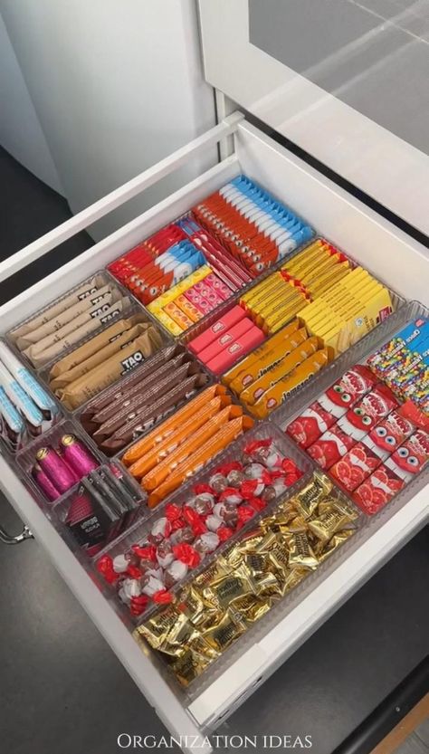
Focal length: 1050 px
Straight-line distance, the orange wrapped snack bar at <171, 424> to the yellow packaged chocolate bar at <281, 368>: 13.2 cm.
Seen from the camera, the yellow snack wrapper at <290, 384> lies at a depth of 112.3 cm.
The camera's distance to the brown paper snack packet at <110, 369> comes out to 115.2 cm.
